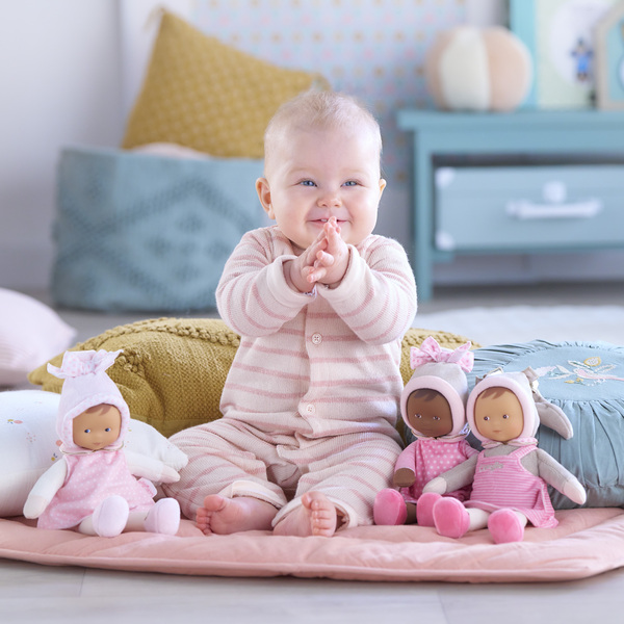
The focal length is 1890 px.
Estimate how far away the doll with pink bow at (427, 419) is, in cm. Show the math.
Endpoints: (469, 341), (424, 526)
Real size ≈ 18.9 cm
Size in the image = √((469 - 424)² + (526 - 341)²) = 190 px
Distance from the camera = focal length · real size / size in the image = 1890 · 18.9 / 190 = 188.0 cm
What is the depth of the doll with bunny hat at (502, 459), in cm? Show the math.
Endpoints: (498, 370), (498, 543)
Real size ≈ 16.9 cm
Size in the image = 543 - 370 = 173 px
Distance from the camera = focal length · real size / size in the image = 1890 · 16.9 / 173 = 184.6 cm
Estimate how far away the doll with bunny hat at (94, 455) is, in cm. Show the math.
Endpoints: (104, 350), (104, 537)
Real size ≈ 18.1 cm
Size in the image = 537 - 350 = 187 px
Distance from the camera = focal length · real size / size in the image = 1890 · 18.1 / 187 = 182.9 cm
